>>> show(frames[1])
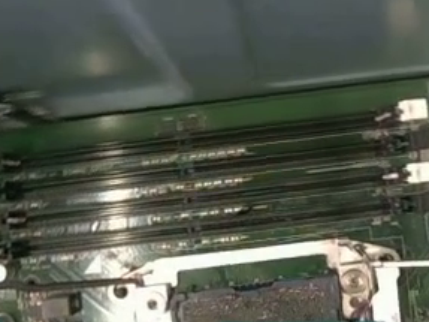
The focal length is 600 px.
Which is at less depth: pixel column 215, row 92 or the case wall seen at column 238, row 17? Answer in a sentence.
Between pixel column 215, row 92 and the case wall seen at column 238, row 17, the one more in the foreground is the case wall seen at column 238, row 17.
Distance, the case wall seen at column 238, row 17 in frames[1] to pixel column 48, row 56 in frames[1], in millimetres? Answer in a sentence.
The segment joining the case wall seen at column 238, row 17 in frames[1] and pixel column 48, row 56 in frames[1] has a length of 51 mm.
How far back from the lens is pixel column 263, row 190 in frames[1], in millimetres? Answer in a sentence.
The camera depth at pixel column 263, row 190 in frames[1] is 208 mm.
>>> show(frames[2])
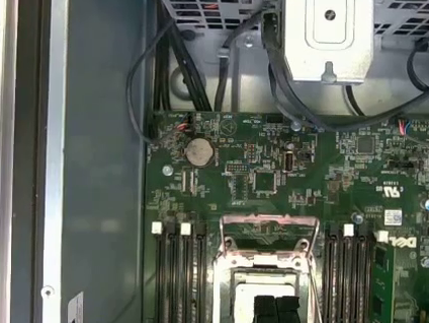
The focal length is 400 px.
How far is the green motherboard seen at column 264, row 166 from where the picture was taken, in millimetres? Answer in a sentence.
The green motherboard seen at column 264, row 166 has a depth from the camera of 297 mm.
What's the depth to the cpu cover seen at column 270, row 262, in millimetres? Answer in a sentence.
The depth of the cpu cover seen at column 270, row 262 is 292 mm.
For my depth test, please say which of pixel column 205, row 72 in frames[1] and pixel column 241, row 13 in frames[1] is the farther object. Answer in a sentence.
Between pixel column 205, row 72 in frames[1] and pixel column 241, row 13 in frames[1], the one lying at greater depth is pixel column 205, row 72 in frames[1].
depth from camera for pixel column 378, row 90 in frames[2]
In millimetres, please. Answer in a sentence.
The distance between the lens and pixel column 378, row 90 in frames[2] is 300 mm.
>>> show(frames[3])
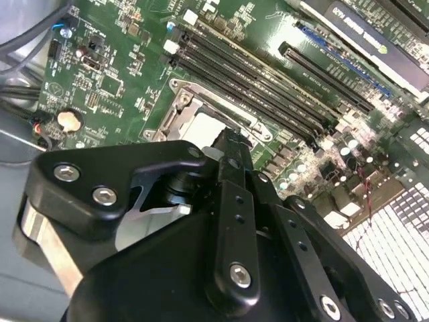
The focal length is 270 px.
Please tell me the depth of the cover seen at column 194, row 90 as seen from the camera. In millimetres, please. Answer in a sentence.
Relative to the camera, the cover seen at column 194, row 90 sits at a depth of 217 mm.
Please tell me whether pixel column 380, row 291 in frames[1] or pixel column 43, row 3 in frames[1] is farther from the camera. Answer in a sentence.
Comparing pixel column 380, row 291 in frames[1] with pixel column 43, row 3 in frames[1], the object at greater depth is pixel column 380, row 291 in frames[1].
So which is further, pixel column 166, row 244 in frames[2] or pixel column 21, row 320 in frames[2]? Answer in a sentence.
Of pixel column 166, row 244 in frames[2] and pixel column 21, row 320 in frames[2], the one with the larger depth is pixel column 166, row 244 in frames[2].
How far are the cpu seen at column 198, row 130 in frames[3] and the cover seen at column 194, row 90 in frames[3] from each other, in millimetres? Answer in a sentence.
From the cpu seen at column 198, row 130 in frames[3] to the cover seen at column 194, row 90 in frames[3] it is 34 mm.
